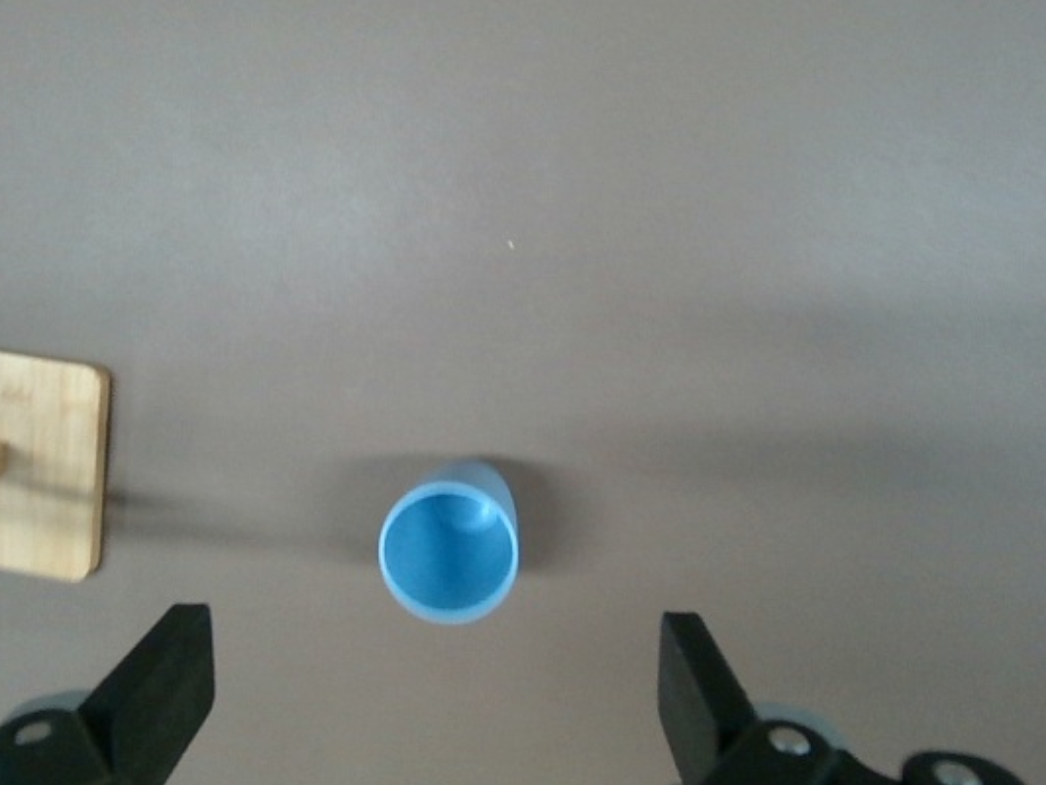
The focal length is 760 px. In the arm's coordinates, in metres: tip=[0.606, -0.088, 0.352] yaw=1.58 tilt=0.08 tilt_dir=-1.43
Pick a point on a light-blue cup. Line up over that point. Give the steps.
Light-blue cup: pixel (450, 534)
Spot straight below the gripper: (514, 404)
Error right in the picture ~ -0.045 m
Error up in the picture ~ -0.089 m
Picture right, in the arm's axes = (cos(yaw), sin(yaw)) = (cos(1.58), sin(1.58)) = (-0.009, 1.000)
Picture up, in the arm's axes = (-sin(yaw), cos(yaw)) = (-1.000, -0.009)
Move = error right * picture right + error up * picture up = -0.045 * (-0.009, 1.000) + (-0.089) * (-1.000, -0.009) = (0.089, -0.044) m
New position = tip + move = (0.606, -0.088) + (0.089, -0.044) = (0.695, -0.132) m
Distance to move = sqrt(0.089**2 + (-0.044)**2) = 0.099 m
Lined up before the move (within 0.02 m)? 0.099 >= 0.02, so no
